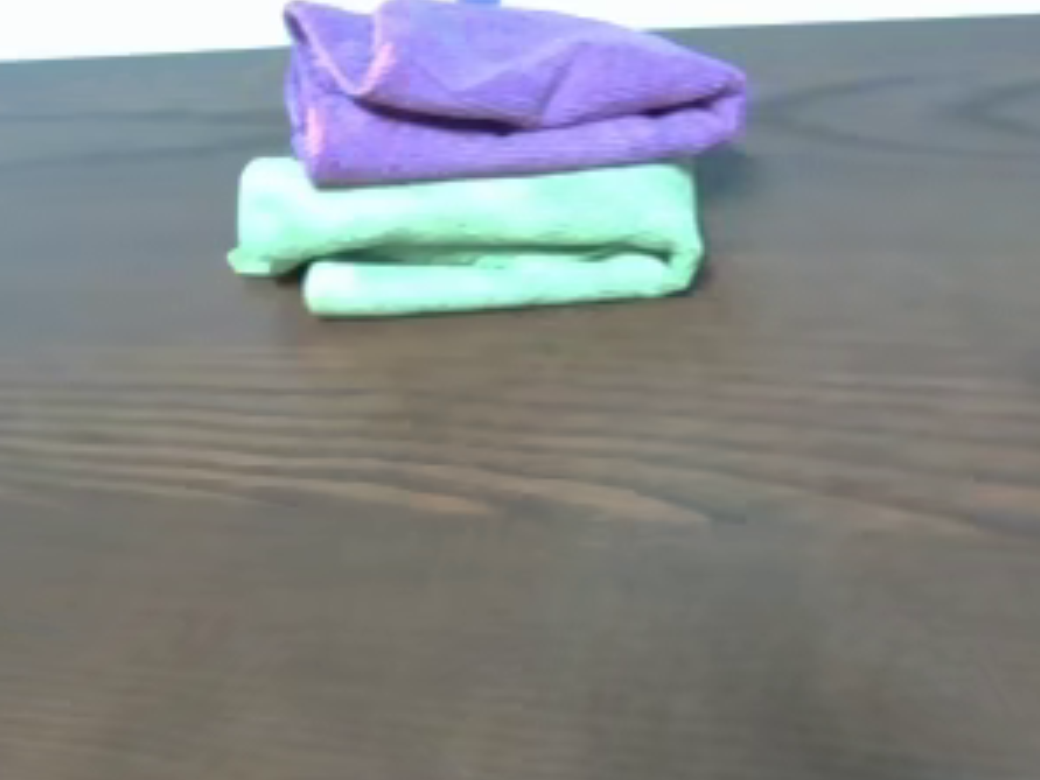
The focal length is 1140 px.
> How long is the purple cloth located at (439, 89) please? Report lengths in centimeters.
15.0 centimeters
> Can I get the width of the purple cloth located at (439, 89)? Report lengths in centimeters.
5.6 centimeters
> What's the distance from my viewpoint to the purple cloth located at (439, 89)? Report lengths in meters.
0.366 meters
